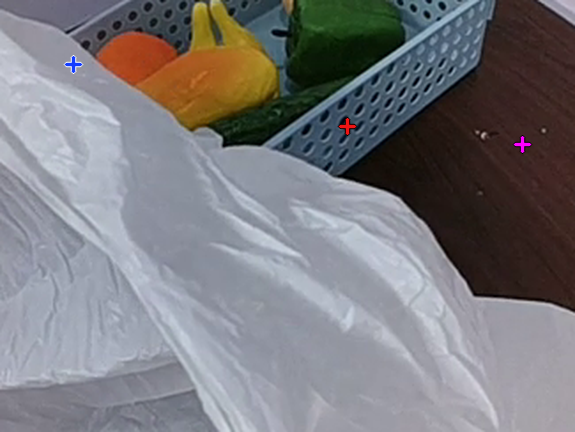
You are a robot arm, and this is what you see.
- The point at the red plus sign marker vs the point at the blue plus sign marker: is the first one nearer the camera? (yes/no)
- No
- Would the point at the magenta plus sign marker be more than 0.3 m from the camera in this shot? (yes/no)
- Yes
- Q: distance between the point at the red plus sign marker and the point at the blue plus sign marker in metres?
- 0.246 m
